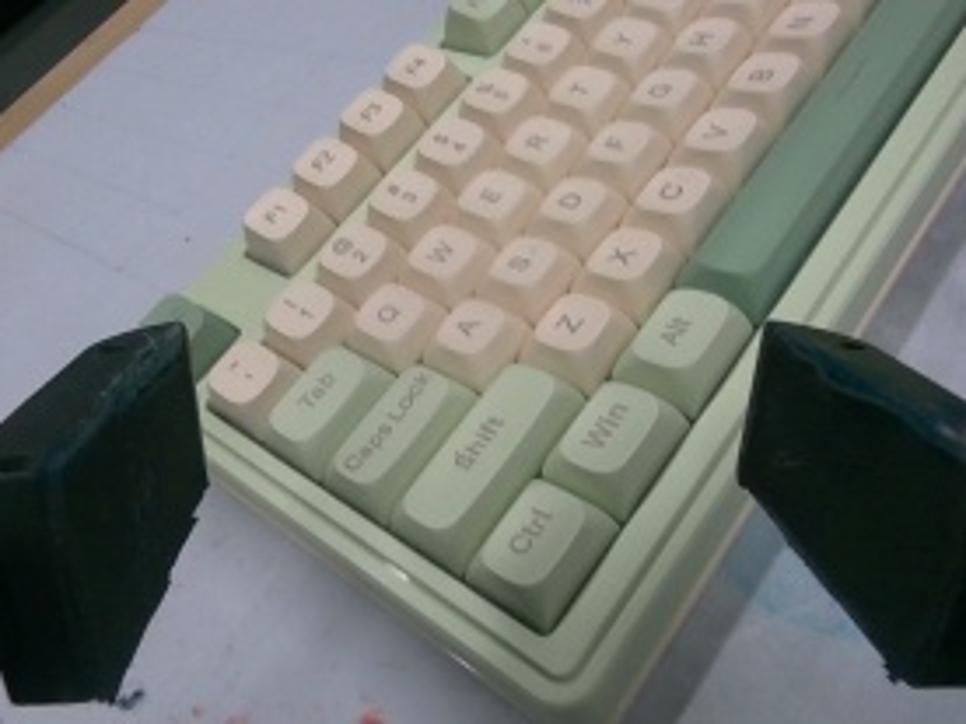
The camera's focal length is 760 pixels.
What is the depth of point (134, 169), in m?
0.308
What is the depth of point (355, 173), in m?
0.190
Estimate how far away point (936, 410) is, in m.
0.078
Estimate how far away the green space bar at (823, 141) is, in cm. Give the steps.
Real size: about 1.7 cm
Opposite edges: (794, 120), (862, 169)
Size in the image = sqrt((862 - 794)^2 + (169 - 120)^2) = 84 px
Depth = focal length * real size / size in the image = 760 * 1.7 / 84 = 15.4 cm
